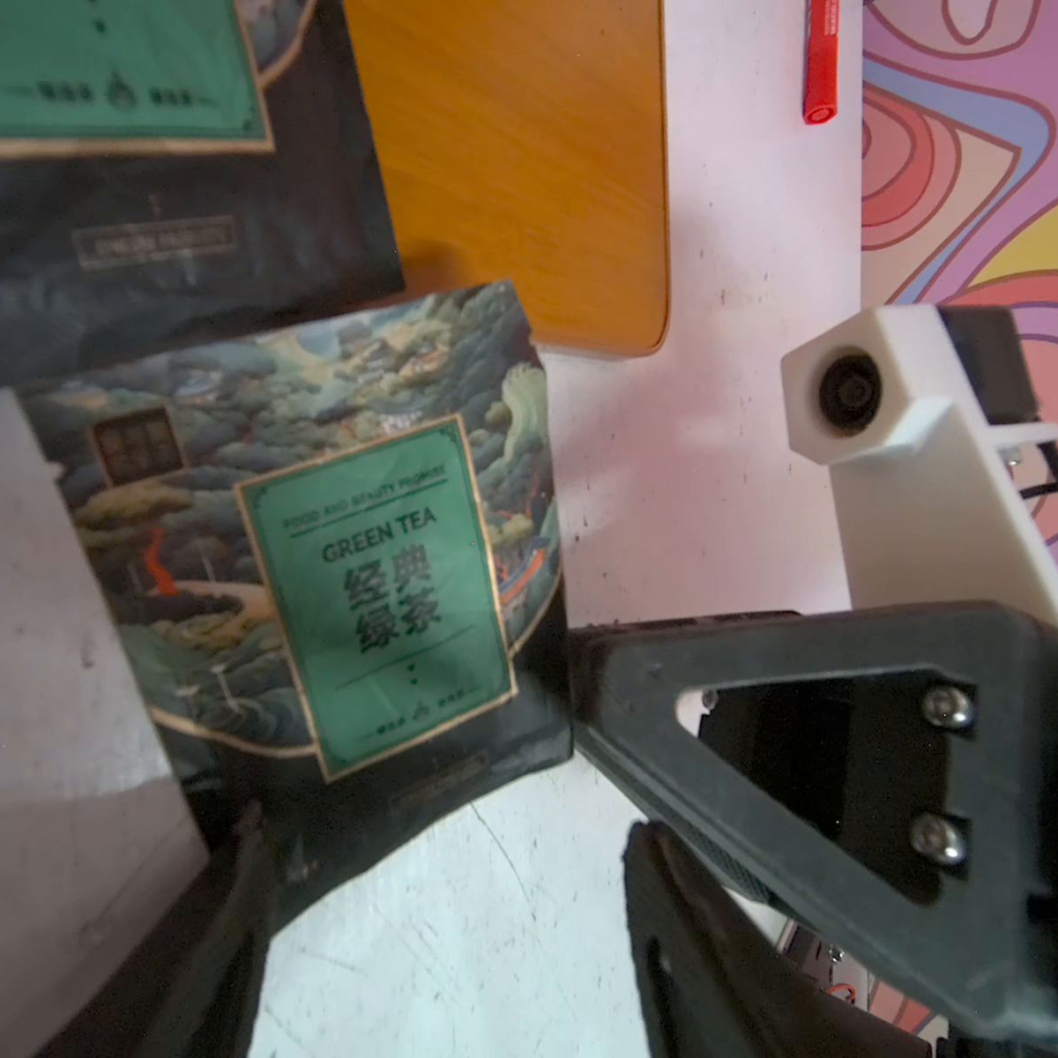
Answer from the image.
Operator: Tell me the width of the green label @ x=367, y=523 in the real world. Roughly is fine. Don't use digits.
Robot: thirty-five millimetres
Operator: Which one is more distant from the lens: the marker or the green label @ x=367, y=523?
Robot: the marker
